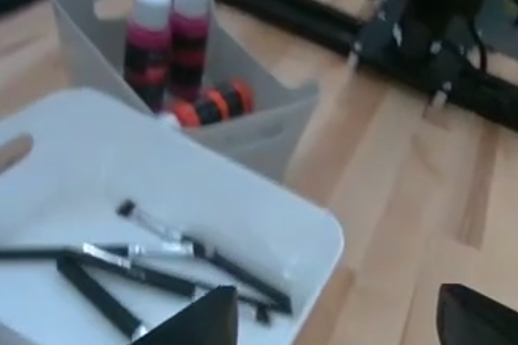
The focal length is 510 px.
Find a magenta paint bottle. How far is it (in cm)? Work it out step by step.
Location: (147, 35)
Opposite edges: (126, 45), (170, 49)
Apparent size = √((170 − 126)² + (49 − 45)²) = 44 px
Actual size ≈ 3.2 cm
Distance = focal length × actual size / apparent size = 510 × 3.2 / 44 = 37.1 cm
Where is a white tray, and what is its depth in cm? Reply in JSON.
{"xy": [104, 158], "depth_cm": 33.7}
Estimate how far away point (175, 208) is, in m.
0.339
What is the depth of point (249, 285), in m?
0.335
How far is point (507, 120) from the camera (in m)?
0.570
